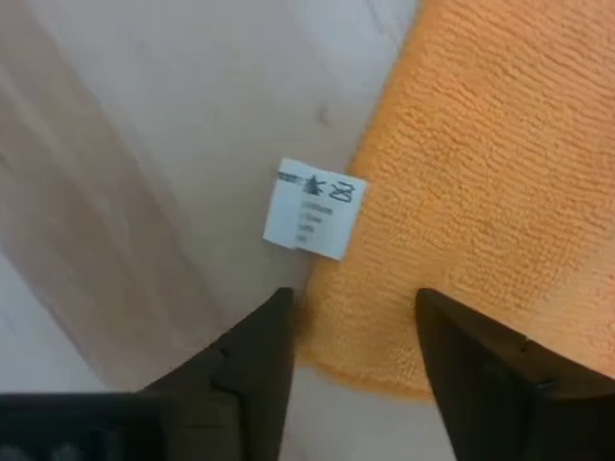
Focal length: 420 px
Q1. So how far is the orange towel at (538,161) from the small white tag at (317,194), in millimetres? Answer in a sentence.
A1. The 3D distance between the orange towel at (538,161) and the small white tag at (317,194) comes to 55 millimetres.

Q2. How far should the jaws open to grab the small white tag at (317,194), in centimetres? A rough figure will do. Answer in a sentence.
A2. The width of the small white tag at (317,194) is 2 centimetres.

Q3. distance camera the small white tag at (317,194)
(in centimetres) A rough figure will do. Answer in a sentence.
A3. The small white tag at (317,194) appears at a camera distance of 10 centimetres.

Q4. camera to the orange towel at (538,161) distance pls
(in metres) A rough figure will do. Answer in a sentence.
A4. The estimated depth of the orange towel at (538,161) from the camera is 0.10 metres.

